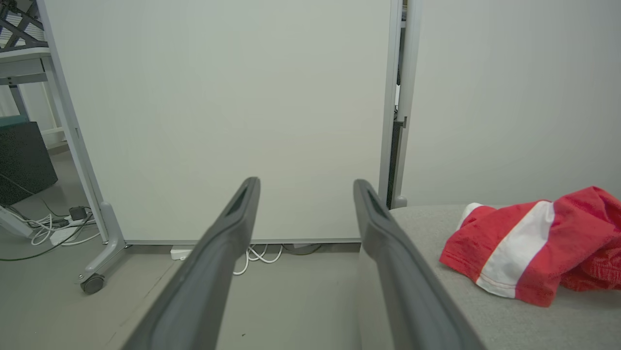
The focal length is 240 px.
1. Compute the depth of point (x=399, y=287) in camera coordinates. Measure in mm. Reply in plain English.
About 63 mm.
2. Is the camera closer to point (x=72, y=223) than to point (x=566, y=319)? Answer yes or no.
No.
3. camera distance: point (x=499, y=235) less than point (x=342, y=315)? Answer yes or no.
Yes.
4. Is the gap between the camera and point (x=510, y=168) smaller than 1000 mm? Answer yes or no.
Yes.
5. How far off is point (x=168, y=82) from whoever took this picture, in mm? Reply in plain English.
That's 678 mm.
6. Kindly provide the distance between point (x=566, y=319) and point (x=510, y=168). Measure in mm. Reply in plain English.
roughly 640 mm
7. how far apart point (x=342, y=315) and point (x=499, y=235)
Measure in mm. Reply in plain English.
roughly 515 mm
